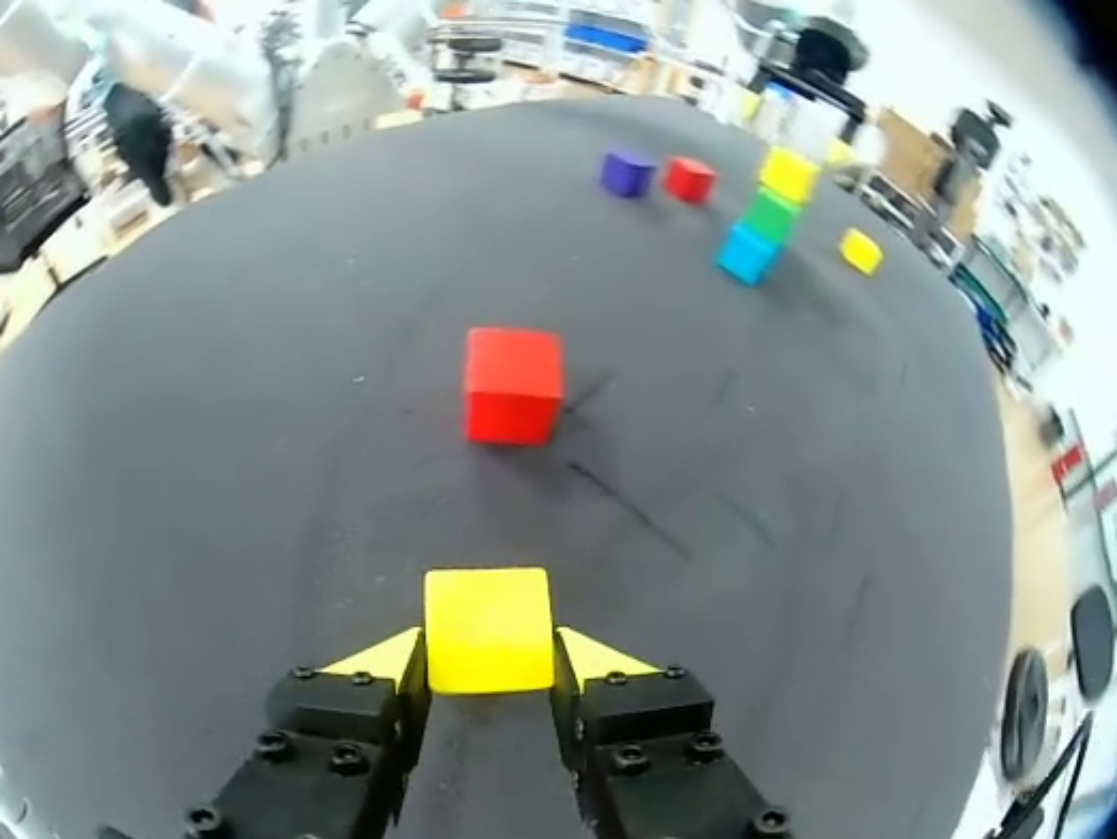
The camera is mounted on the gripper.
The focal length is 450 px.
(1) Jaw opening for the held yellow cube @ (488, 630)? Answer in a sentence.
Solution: The held yellow cube @ (488, 630) is roughly 3.0 centimetres across.
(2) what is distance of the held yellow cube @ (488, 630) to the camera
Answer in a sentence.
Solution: The distance from the camera to the held yellow cube @ (488, 630) is 9.9 centimetres.
